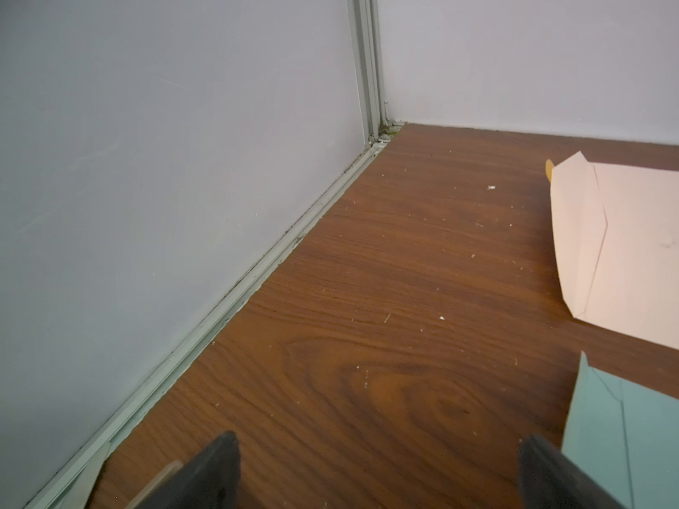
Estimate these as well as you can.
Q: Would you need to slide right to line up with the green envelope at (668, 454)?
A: Yes.
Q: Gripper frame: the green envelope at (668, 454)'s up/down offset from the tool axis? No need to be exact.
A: Should be 2 inches down.
